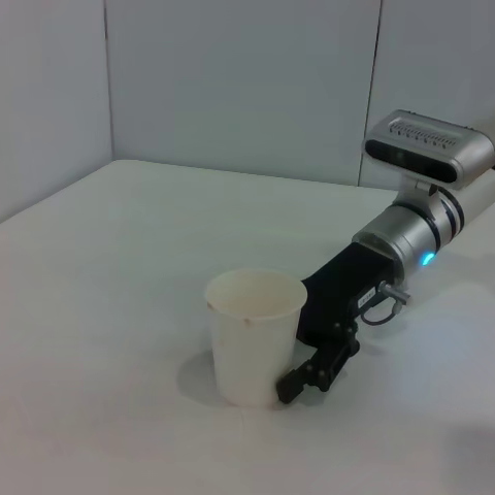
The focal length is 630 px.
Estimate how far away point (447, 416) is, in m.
0.446
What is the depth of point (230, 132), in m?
0.918
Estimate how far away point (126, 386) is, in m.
0.461
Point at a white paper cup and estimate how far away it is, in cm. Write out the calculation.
Pixel: (255, 304)
Endpoints: (230, 401), (261, 271)
Size in pixels = √((261 - 230)² + (401 - 271)²) = 134 px
True size ≈ 9.5 cm
Distance = focal length · true size / size in pixels = 630 · 9.5 / 134 = 44.7 cm
